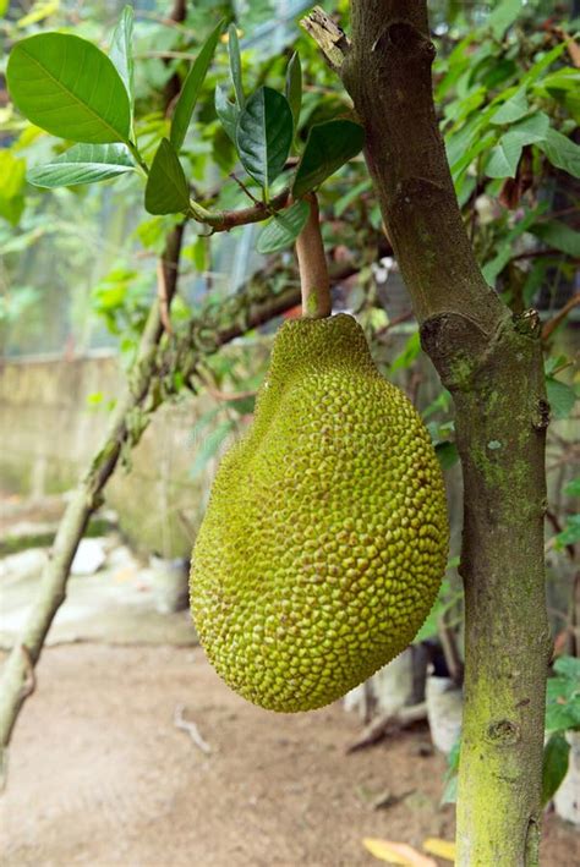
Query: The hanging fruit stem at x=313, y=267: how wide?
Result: 2.7 cm.
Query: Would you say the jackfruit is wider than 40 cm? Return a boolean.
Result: False
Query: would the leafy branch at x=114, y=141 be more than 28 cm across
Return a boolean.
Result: False
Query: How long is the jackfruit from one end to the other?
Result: 35.8 cm.
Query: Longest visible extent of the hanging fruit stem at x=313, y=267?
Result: 11.8 cm.
